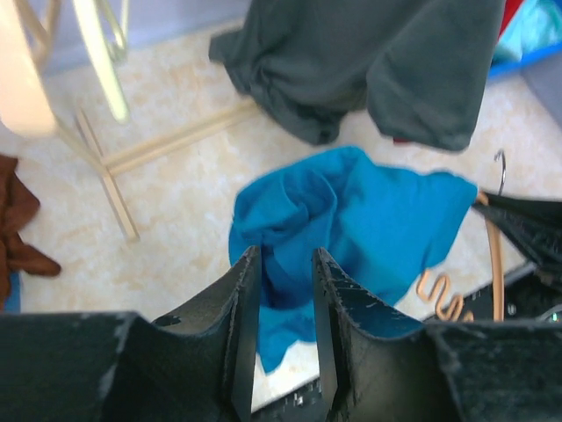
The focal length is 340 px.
3D distance between the surface at (548, 343) and the surface at (536, 14):
32.6 in
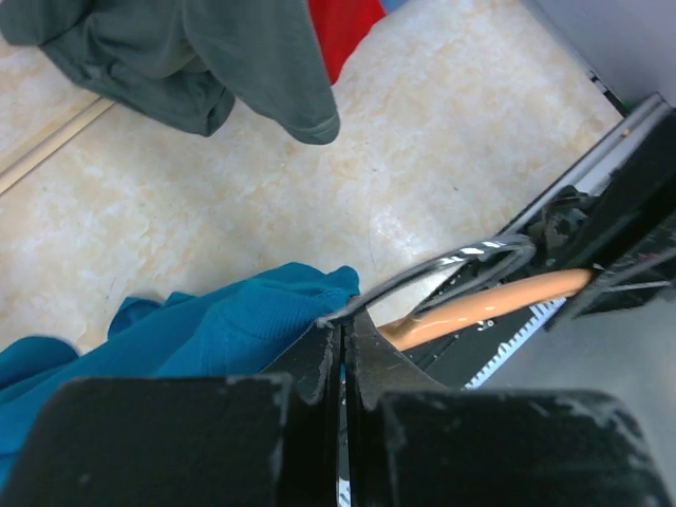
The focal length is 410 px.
3D distance between the surface at (218, 68) and the surface at (49, 109):
15.0 in
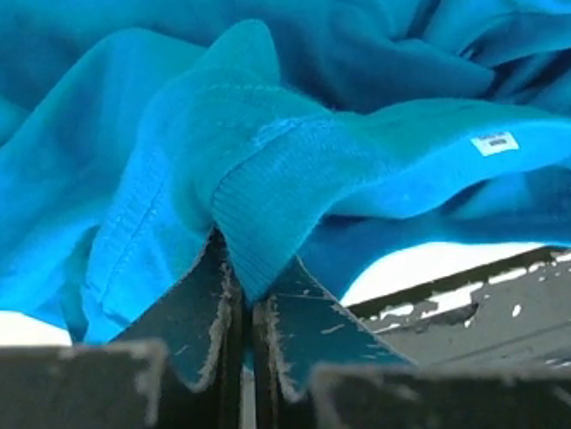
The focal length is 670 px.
3D distance between the surface at (235, 189) and the surface at (492, 35):
7.1 in
